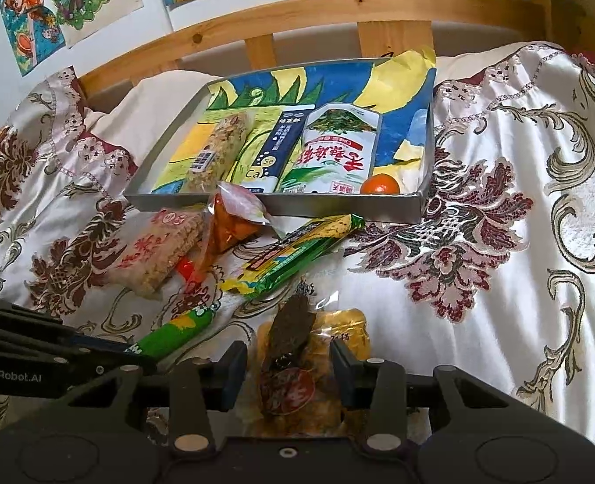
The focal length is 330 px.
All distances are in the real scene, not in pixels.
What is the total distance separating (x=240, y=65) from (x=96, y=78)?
34.2cm

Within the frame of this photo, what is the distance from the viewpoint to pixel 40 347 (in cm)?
11.7

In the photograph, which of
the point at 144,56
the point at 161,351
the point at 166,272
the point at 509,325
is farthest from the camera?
the point at 144,56

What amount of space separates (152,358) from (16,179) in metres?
0.501

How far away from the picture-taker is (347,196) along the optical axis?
0.257 m

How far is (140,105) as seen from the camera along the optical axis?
49.5 centimetres

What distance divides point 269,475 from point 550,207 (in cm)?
26.7

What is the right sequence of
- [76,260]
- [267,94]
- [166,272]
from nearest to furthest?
[166,272]
[76,260]
[267,94]

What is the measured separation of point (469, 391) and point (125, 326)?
10.59 inches

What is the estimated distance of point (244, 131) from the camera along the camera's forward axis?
0.391 meters

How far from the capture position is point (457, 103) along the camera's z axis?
0.320 m

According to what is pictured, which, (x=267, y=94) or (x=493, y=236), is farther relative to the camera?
(x=267, y=94)

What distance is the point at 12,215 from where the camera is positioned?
39.2cm

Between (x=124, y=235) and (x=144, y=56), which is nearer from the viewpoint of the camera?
(x=124, y=235)

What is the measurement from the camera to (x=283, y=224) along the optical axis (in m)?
0.296

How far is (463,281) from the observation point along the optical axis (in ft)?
0.592

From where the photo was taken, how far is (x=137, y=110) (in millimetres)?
493

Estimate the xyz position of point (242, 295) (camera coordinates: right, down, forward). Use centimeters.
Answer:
(-3.6, 3.5, 21.4)

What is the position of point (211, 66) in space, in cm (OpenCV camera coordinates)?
(-15.4, -32.7, 52.7)

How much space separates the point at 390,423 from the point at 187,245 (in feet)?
0.853

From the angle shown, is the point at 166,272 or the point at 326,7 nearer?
the point at 166,272

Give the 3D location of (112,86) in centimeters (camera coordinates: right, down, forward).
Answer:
(-39.5, -34.8, 57.4)

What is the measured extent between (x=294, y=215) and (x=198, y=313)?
13.1cm
